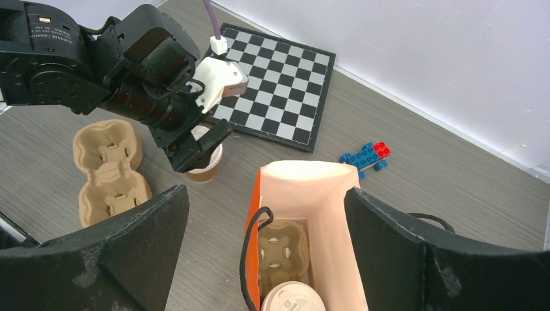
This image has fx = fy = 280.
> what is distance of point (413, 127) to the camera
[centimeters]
68.7cm
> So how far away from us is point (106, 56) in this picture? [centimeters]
26.4cm
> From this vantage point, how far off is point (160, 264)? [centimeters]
11.2cm
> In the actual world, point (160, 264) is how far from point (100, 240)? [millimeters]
40mm
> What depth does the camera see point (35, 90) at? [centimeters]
23.0cm
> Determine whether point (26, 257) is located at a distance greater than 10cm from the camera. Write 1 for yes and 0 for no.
0
